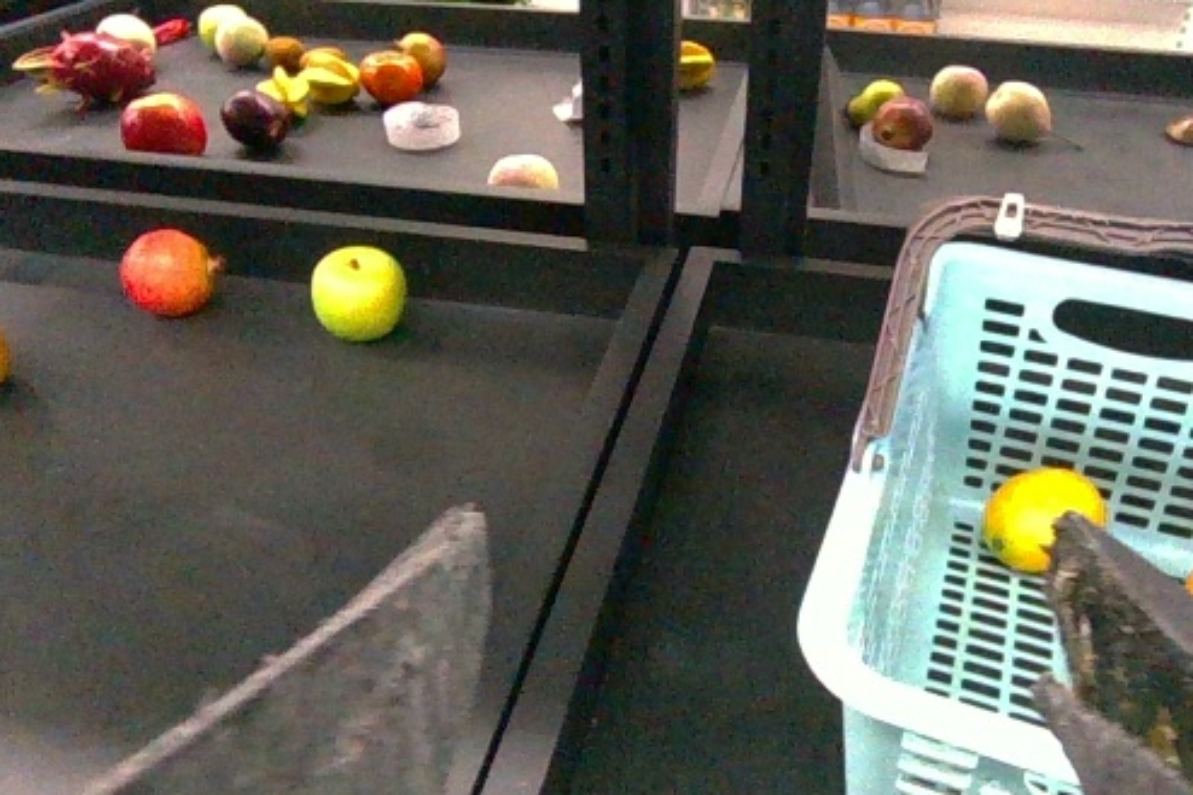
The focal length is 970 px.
Input: Moving the apple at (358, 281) toward the lemon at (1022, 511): is that a move to the left or to the right in this view?
Output: right
Input: Is the apple less than 40 mm wide from edge to edge? Yes or no?
Output: no
Input: For the apple to reach the lemon, which vertical direction in the image does it need to move?
Output: down
